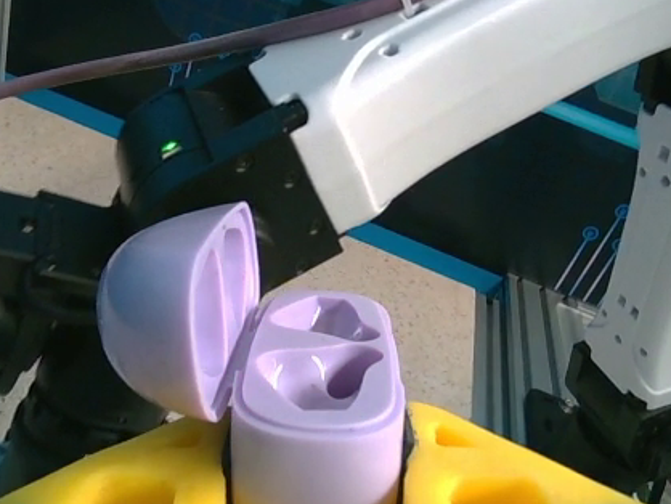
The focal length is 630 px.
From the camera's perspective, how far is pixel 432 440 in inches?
3.12

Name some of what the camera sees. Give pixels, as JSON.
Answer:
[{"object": "lavender charging case", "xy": [317, 402]}, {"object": "purple cable", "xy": [113, 65]}]

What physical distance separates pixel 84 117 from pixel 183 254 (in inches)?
31.01

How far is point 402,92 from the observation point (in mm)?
199

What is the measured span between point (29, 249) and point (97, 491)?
0.151 meters

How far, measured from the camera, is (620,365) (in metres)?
0.411

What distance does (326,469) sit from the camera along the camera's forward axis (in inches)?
2.60

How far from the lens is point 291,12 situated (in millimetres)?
693

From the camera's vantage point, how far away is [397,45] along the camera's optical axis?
199 millimetres

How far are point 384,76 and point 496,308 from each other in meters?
0.572

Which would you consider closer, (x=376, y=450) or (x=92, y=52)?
(x=376, y=450)

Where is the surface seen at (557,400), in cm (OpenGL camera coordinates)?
(20.2, -13.5, -58.7)

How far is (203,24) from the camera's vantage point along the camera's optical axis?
71.9 centimetres

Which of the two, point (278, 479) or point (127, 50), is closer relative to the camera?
point (278, 479)

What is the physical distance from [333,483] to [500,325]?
661 millimetres

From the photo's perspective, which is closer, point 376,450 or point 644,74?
point 376,450

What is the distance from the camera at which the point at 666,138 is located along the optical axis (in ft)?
1.013

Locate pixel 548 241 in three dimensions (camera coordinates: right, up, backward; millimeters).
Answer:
(251, 13, -751)
